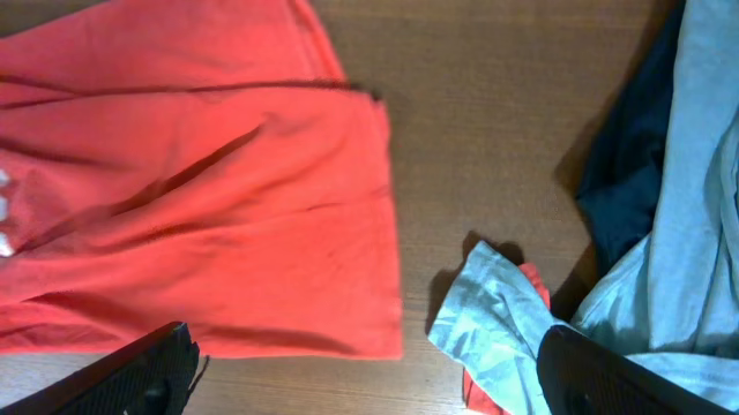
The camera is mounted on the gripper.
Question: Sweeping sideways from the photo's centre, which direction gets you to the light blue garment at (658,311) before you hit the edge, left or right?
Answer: right

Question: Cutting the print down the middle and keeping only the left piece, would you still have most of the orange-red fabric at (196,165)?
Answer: yes

